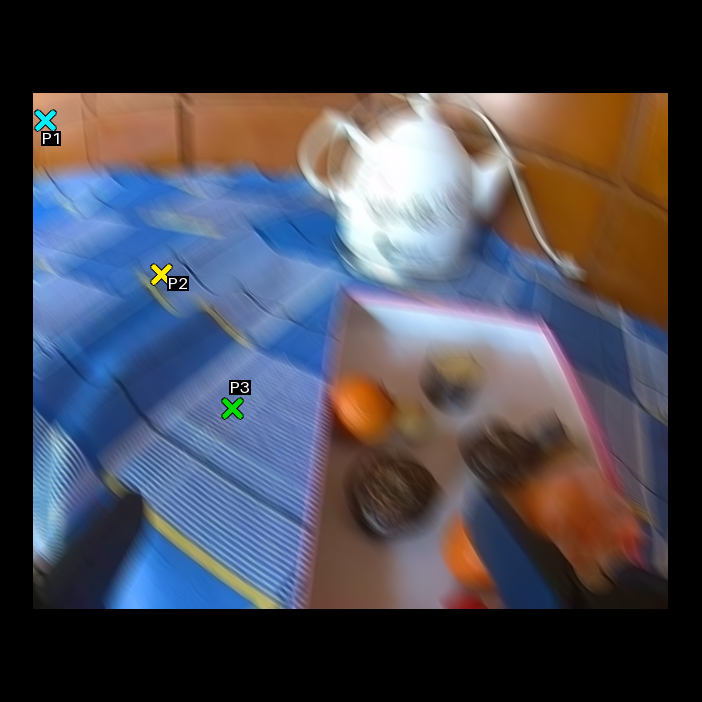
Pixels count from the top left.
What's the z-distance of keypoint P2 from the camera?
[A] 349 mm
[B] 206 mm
[A]
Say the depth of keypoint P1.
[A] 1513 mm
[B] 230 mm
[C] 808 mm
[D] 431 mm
[C]
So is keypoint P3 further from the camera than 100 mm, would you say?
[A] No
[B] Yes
[B]
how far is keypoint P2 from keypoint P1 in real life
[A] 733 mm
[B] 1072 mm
[B]
